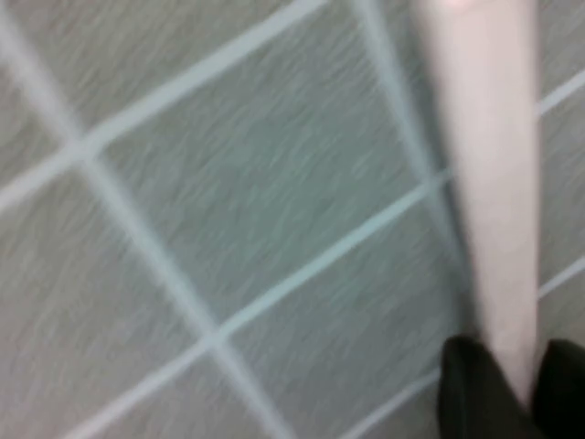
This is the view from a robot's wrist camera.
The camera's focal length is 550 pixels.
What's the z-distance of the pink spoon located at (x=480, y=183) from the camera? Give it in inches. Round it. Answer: 4 inches
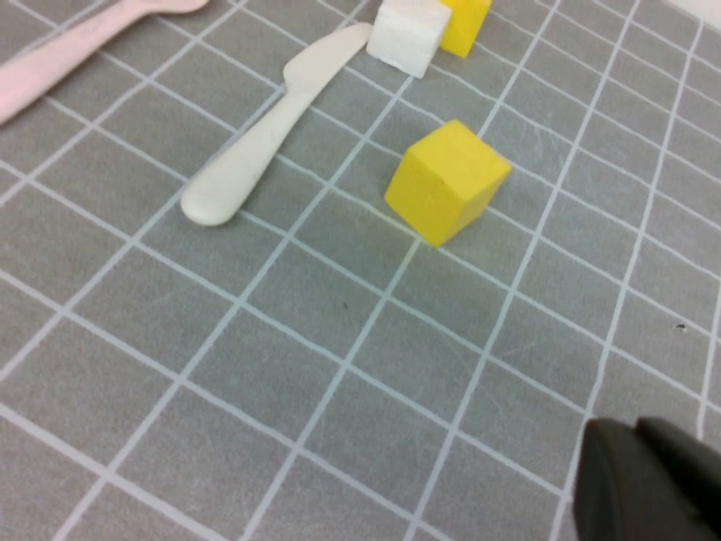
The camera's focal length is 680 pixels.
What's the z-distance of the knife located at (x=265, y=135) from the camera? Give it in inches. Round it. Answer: 12 inches
